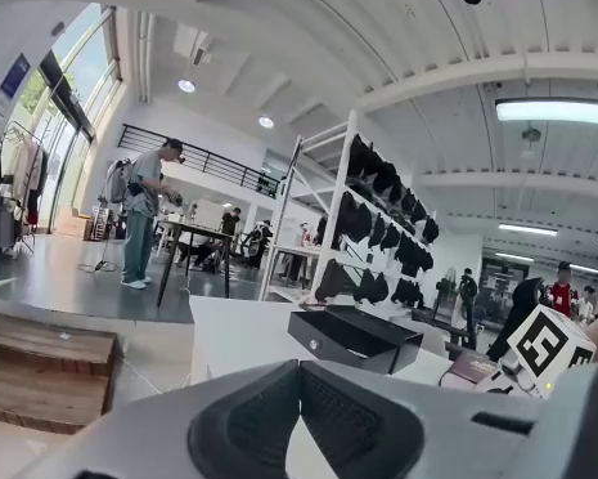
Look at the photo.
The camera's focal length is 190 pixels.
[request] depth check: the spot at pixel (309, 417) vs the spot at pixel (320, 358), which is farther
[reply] the spot at pixel (320, 358)
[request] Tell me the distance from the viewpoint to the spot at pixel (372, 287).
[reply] about 133.9cm
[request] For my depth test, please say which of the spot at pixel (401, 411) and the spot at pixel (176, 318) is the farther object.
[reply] the spot at pixel (176, 318)
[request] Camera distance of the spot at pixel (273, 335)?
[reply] about 42.2cm
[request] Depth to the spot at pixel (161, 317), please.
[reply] about 118.2cm
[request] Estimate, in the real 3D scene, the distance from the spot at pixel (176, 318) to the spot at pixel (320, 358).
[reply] about 137.3cm
